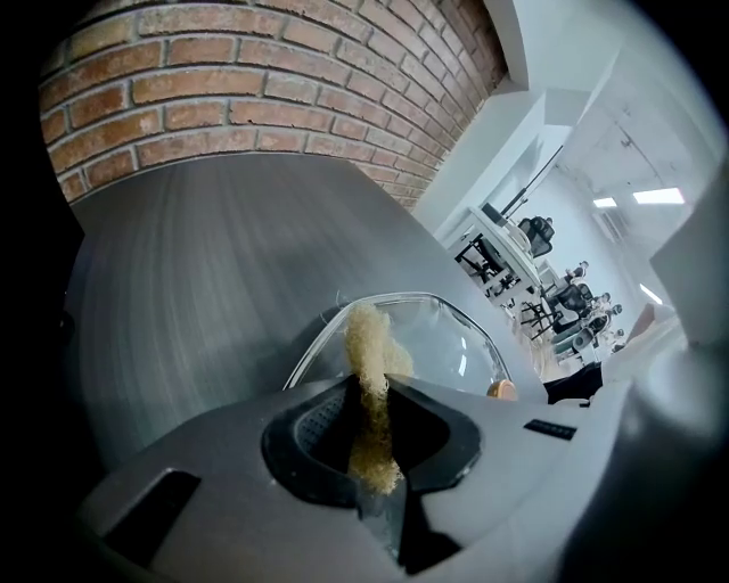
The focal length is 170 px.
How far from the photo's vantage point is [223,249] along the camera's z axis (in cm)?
14.4

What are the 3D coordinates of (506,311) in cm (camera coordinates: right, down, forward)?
(197.2, 30.3, 203.0)

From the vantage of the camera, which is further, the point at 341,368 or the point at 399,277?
the point at 399,277

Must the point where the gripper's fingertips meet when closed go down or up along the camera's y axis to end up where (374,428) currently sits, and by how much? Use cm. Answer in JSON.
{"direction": "down", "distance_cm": 2.5}

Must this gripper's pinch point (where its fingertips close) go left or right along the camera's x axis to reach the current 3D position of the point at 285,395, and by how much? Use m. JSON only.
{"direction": "left", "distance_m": 0.043}

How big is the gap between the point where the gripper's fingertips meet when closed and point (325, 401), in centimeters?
5.2

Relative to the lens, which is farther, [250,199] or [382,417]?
[250,199]

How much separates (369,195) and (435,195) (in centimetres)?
68.0

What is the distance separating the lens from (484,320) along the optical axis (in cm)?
26.2

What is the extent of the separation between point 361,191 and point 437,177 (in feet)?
2.283

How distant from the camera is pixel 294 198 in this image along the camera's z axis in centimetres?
23.3

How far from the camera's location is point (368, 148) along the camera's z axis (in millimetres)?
449

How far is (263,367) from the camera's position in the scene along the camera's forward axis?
0.362ft

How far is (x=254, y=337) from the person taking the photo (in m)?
0.119

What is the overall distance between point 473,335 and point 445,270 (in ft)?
0.404

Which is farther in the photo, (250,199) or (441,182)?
(441,182)

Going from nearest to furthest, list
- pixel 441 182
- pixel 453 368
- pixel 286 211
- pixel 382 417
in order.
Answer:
pixel 382 417 < pixel 453 368 < pixel 286 211 < pixel 441 182

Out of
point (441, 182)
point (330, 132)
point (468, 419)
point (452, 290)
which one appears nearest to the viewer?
point (468, 419)

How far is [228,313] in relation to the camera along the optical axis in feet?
0.388

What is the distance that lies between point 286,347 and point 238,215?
0.571ft

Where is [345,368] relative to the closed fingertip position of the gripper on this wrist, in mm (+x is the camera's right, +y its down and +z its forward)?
(-25, 12, 25)

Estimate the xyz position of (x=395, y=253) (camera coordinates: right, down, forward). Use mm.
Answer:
(44, -56, 255)

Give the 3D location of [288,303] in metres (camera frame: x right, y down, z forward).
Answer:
(-0.070, 0.012, 0.146)

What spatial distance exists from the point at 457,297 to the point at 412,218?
20.7 cm

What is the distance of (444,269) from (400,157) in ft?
1.745

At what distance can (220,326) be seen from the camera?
0.111 metres

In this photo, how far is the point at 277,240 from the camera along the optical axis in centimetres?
17.8
